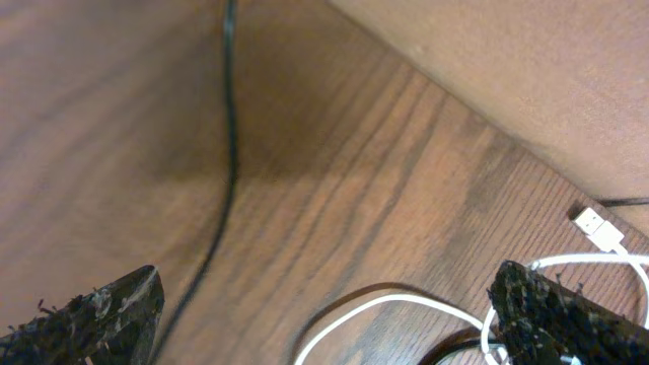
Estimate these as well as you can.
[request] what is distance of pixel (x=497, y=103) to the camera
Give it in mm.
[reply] 190
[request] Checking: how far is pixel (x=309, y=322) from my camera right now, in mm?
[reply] 182
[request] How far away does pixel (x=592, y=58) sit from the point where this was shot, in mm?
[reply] 132
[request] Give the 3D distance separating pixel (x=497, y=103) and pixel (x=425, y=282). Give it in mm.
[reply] 111
